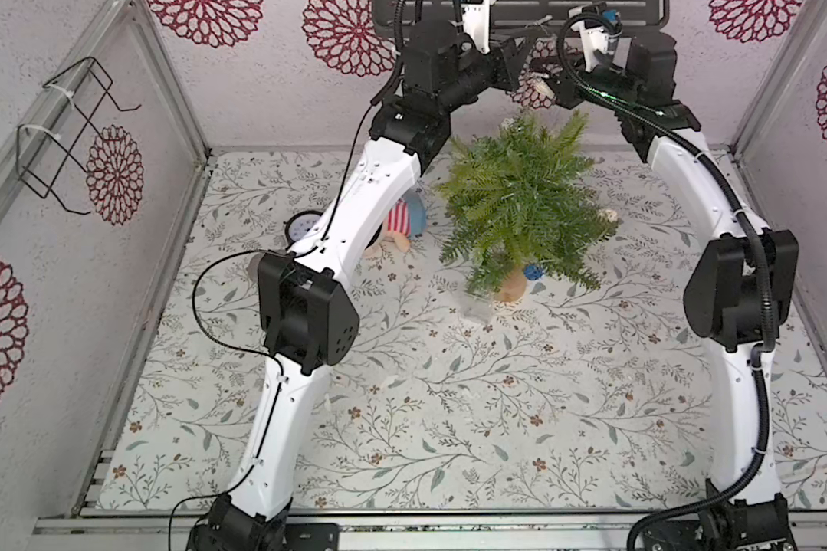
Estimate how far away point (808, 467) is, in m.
0.833
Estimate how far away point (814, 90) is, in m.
1.051
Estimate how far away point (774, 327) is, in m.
0.630
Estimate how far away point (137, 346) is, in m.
0.997
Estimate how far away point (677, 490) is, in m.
0.809
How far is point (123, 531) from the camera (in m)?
0.787
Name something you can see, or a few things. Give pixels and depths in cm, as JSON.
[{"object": "small green christmas tree", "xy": [520, 199], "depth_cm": 76.4}, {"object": "clear battery box", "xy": [468, 306], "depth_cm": 96.2}]
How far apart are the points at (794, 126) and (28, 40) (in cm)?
129.0
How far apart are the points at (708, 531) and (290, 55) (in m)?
1.008
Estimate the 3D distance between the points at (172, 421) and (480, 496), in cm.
47.9
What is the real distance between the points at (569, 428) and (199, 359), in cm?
59.9
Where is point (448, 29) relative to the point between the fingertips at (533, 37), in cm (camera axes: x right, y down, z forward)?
-12.0, 3.1, -14.0
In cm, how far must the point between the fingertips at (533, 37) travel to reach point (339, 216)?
39.3
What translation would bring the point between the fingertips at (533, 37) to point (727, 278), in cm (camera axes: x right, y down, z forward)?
17.4, 31.3, -20.2
